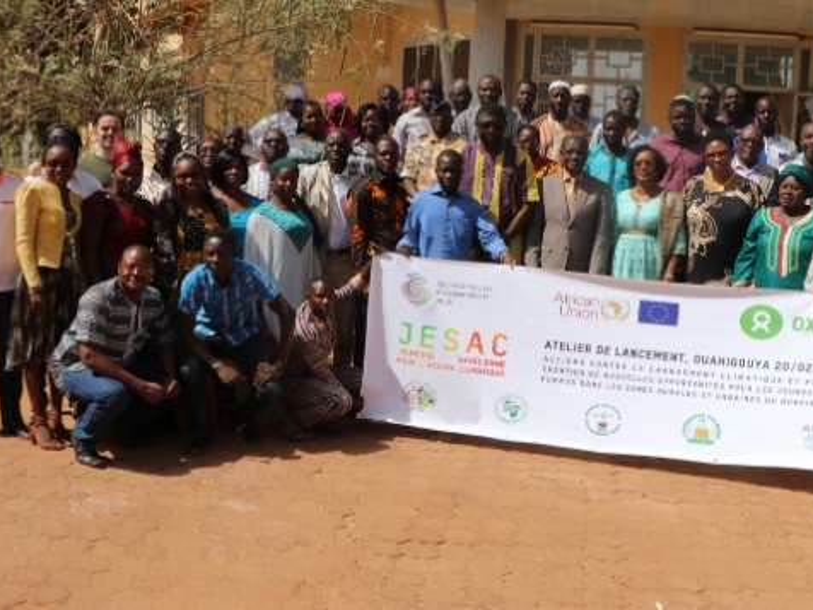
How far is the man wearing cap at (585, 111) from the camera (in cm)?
976.6
